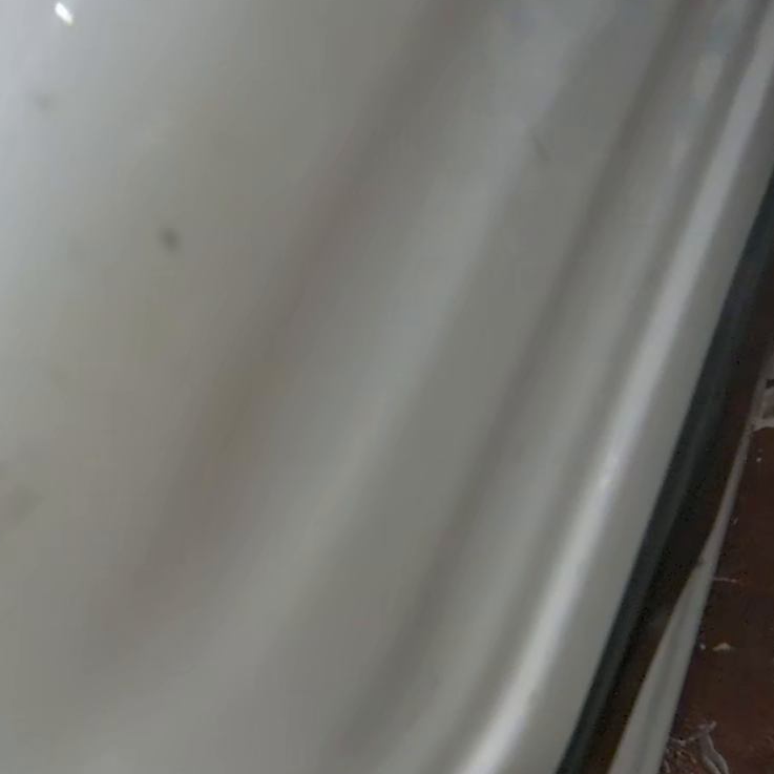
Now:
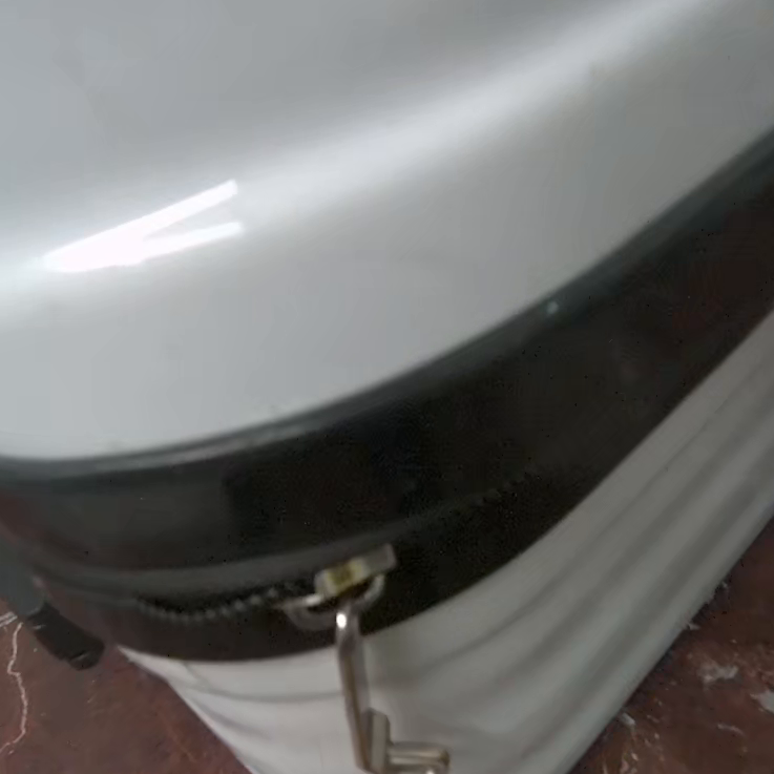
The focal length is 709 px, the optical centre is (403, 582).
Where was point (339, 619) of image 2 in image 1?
moved
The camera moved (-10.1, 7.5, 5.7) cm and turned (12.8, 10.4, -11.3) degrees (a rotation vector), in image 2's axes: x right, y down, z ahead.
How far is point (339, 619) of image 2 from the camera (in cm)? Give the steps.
Same point in image 1: it moved, so can't triangulate
Depth by eye ≈ 9.6 cm
